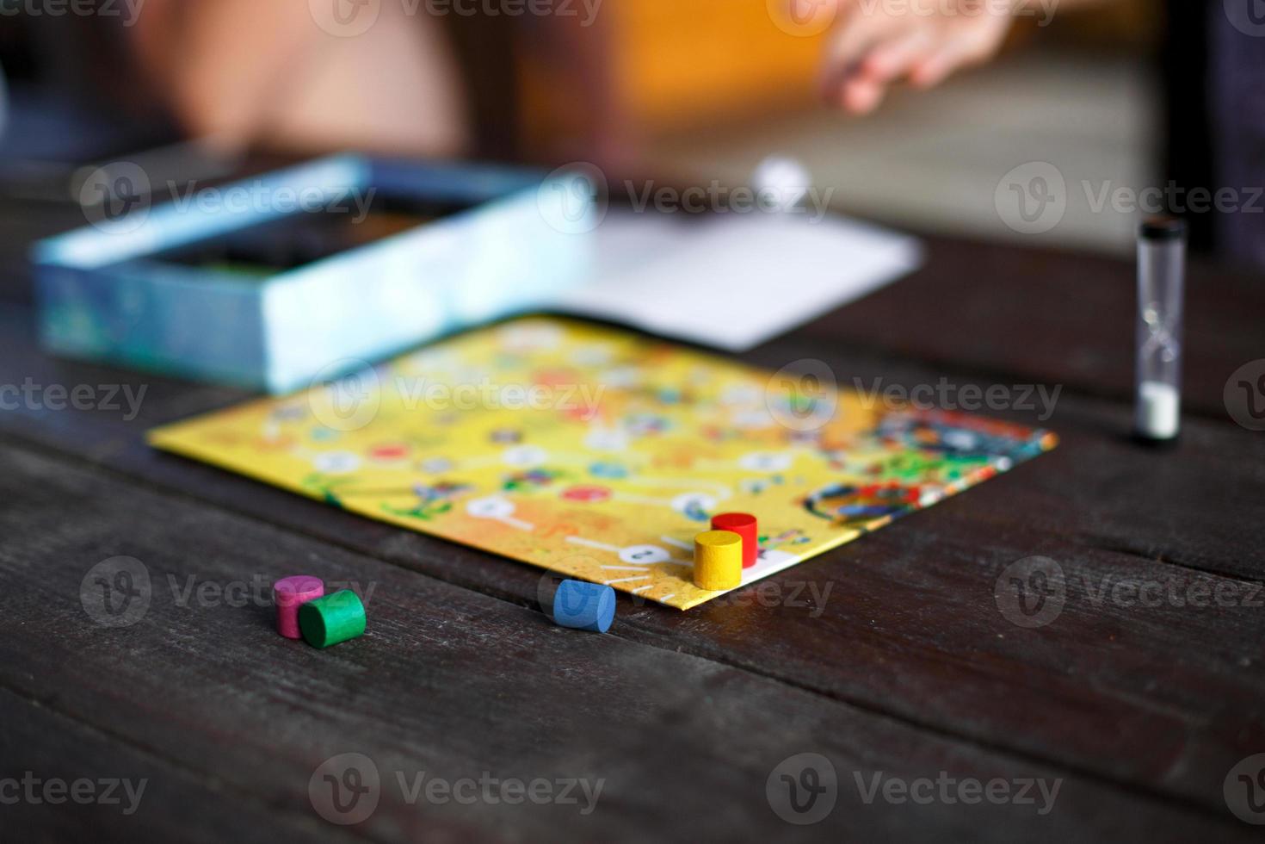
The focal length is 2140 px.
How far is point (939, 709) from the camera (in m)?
0.664
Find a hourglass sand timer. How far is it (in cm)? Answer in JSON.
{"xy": [1159, 326], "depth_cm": 86.0}
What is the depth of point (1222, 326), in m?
0.980
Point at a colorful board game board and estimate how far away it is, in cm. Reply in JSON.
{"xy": [605, 450], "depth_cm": 85.9}
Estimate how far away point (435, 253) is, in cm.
99.8
